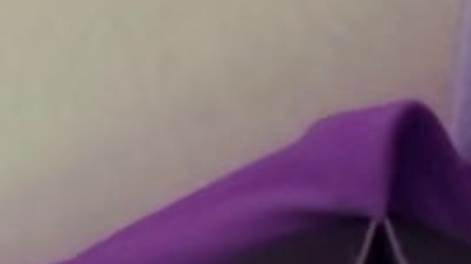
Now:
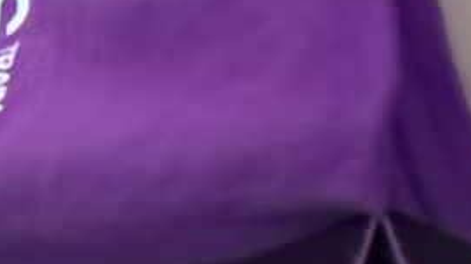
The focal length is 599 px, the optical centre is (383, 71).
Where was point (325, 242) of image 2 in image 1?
on the gripper
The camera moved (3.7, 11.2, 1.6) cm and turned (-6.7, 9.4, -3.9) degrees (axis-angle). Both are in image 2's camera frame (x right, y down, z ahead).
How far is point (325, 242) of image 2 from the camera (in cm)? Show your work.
In image 1: it moves with the camera, so can't triangulate
Depth ≈ 8.4 cm
